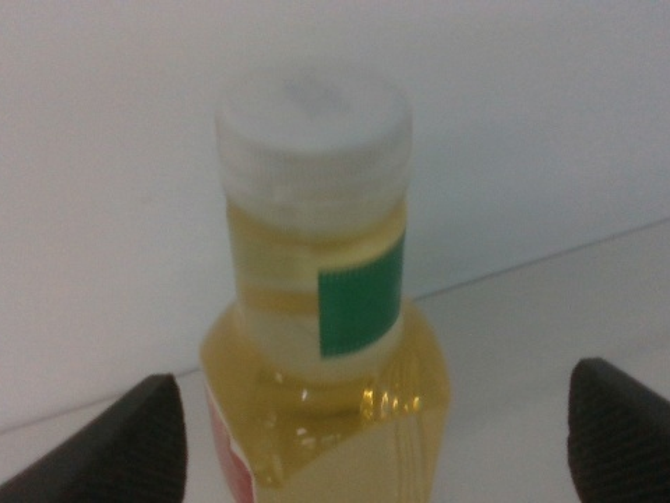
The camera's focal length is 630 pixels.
- What is the depth value of pixel x=600, y=155?
- 14.8 inches
- Camera-to-pixel x=454, y=309 range?
- 15.4 inches
- which is deeper pixel x=155, y=410 or pixel x=638, y=122
- pixel x=638, y=122
- Estimate how far from the lens pixel x=102, y=109 is.
- 9.5 inches
- What's the depth of pixel x=619, y=120 in this frame?
- 14.4 inches
- I want to know how far pixel x=454, y=309 is from pixel x=155, y=410.
- 12.0 inches
- How far from pixel x=476, y=302 is pixel x=102, y=109?
- 9.8 inches
- How far does pixel x=476, y=302 lie from the point of view of this shot?
- 15.6 inches
